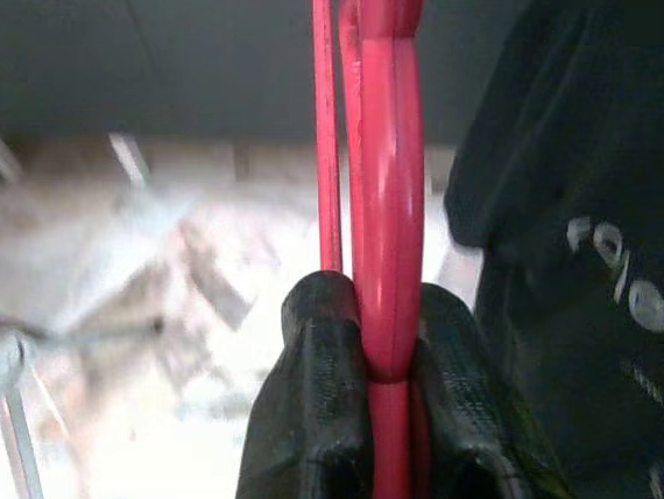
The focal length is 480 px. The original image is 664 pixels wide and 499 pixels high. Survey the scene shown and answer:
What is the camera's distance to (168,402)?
85.8 cm

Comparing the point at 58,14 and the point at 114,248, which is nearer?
the point at 58,14

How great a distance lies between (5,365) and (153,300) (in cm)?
42.1

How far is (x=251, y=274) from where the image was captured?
1.02 m

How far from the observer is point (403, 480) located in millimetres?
68

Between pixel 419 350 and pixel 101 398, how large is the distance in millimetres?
957

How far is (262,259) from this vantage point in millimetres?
1048

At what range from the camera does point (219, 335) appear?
93.6 cm

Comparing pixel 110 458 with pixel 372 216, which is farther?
pixel 110 458

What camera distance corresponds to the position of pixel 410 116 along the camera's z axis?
0.214ft

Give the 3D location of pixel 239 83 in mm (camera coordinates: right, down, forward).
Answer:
(-170, -304, 865)

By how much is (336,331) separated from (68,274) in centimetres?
117.4

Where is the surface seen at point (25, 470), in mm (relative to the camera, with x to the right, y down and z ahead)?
(-414, 298, 629)

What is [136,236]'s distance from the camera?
1133 millimetres

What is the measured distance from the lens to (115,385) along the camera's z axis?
2.917 ft

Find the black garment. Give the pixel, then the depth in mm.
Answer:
(581, 239), 289 mm

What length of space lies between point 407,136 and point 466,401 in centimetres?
3.6

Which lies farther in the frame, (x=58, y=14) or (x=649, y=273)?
(x=58, y=14)
